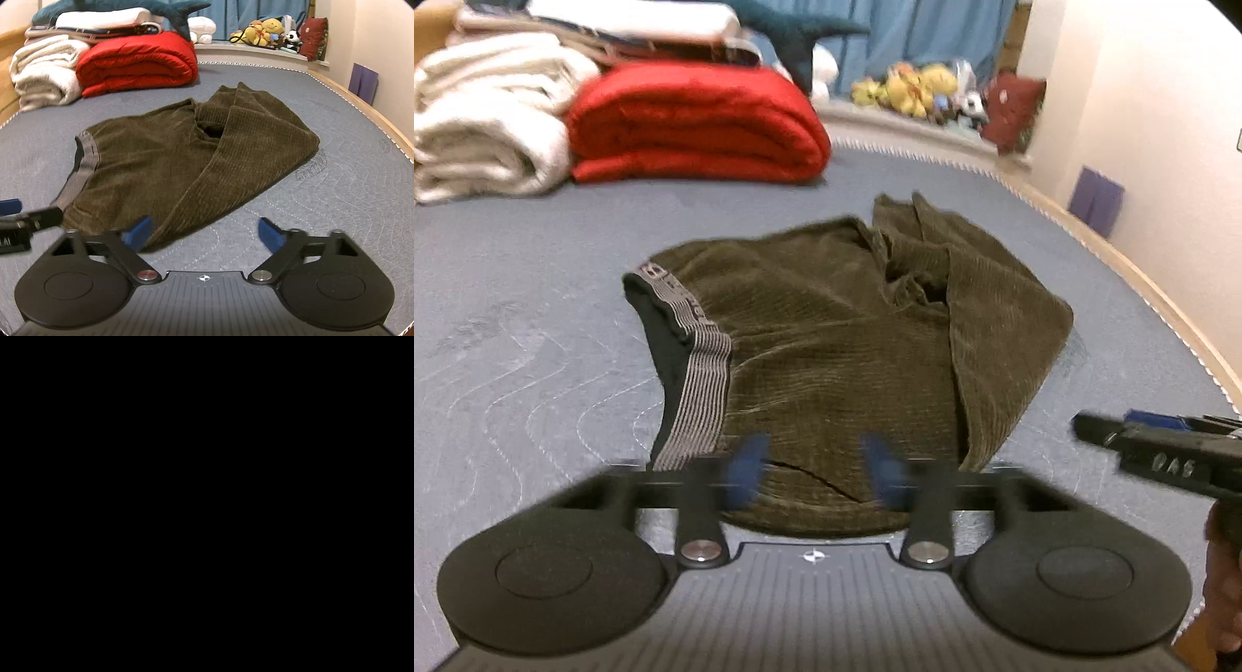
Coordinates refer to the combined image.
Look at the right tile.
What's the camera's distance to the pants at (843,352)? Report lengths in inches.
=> That's 15.4 in.
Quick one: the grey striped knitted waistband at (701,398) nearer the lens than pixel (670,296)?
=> yes
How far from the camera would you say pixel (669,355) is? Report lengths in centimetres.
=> Roughly 35.1 cm.
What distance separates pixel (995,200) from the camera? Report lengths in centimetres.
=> Somewhere near 111.3 cm.
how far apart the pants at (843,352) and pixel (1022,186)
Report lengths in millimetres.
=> roughly 1366 mm
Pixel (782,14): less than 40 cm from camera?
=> no
